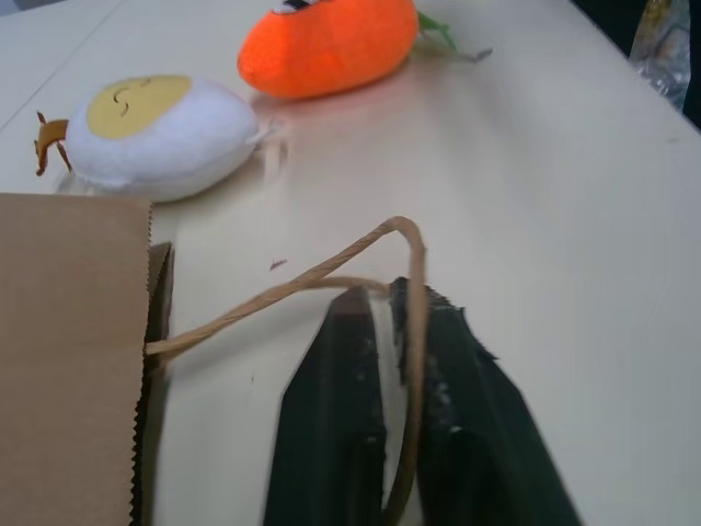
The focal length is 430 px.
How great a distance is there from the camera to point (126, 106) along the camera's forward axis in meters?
0.18

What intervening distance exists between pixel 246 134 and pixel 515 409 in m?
0.17

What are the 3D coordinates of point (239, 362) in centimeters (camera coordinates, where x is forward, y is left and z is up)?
(12.6, 3.2, -2.8)

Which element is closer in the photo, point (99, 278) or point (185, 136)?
point (99, 278)

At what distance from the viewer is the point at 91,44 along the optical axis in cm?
38.1

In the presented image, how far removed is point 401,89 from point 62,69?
0.30 meters

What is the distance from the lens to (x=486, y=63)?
0.23m

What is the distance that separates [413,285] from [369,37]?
0.18 metres

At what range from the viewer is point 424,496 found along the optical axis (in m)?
0.07

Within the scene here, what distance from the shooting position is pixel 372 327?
7.6 centimetres

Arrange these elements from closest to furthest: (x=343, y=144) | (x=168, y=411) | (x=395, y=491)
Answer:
(x=395, y=491) → (x=168, y=411) → (x=343, y=144)

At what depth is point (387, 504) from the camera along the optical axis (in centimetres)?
7.2

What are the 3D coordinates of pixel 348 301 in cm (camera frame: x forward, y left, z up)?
(8.2, 0.0, -0.7)

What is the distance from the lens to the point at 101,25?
416 millimetres

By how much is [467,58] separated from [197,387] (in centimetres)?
21.8

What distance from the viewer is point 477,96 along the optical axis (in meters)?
0.21

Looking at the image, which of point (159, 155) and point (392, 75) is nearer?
point (159, 155)

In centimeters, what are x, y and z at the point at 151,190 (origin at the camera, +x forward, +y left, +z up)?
(18.4, 8.5, 3.2)

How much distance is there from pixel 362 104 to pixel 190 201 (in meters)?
0.10

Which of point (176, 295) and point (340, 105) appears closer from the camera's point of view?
point (176, 295)

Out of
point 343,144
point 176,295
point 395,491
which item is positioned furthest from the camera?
point 343,144

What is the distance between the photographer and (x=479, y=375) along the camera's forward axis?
6.7 centimetres

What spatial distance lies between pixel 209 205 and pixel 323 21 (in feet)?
0.35
